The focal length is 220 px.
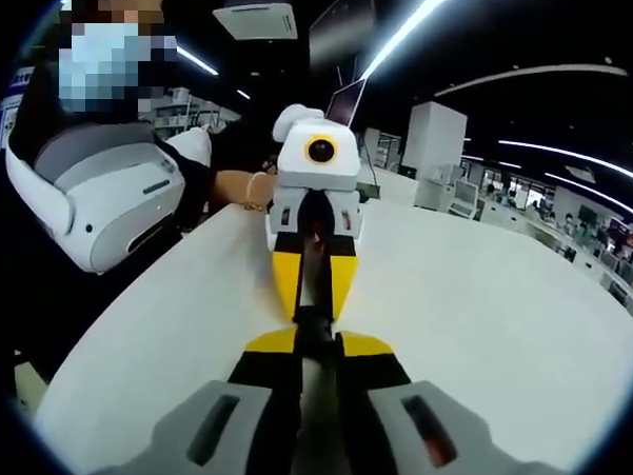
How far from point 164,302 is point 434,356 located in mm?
200

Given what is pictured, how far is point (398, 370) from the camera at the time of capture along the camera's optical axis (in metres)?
0.072

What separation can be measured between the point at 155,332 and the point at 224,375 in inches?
2.19

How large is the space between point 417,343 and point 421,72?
447.2 centimetres

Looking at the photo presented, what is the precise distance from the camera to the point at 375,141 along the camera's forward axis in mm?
5276

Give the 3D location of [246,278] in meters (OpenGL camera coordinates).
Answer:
(-0.061, -0.036, -0.185)

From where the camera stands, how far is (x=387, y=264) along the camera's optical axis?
24.9 centimetres

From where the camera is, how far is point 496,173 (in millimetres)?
3774

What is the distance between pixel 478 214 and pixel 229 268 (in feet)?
11.076

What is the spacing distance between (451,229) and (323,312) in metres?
0.451

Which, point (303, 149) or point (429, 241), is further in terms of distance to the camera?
point (429, 241)

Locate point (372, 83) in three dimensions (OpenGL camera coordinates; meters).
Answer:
(1.246, 3.513, -4.063)

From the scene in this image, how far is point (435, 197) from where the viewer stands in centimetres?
385.8

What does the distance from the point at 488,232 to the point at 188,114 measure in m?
5.949

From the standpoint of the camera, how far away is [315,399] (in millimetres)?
96

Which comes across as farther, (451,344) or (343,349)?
(451,344)

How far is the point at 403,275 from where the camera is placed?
23.1 cm

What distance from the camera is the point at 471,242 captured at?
38.6 centimetres

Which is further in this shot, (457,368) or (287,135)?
(287,135)

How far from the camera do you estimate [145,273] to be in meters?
0.151

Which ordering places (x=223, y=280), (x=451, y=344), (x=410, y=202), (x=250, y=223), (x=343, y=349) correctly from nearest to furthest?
1. (x=343, y=349)
2. (x=451, y=344)
3. (x=223, y=280)
4. (x=250, y=223)
5. (x=410, y=202)

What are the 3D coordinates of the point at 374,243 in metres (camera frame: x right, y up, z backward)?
(0.081, -0.009, -0.303)

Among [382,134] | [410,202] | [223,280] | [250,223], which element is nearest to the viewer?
[223,280]
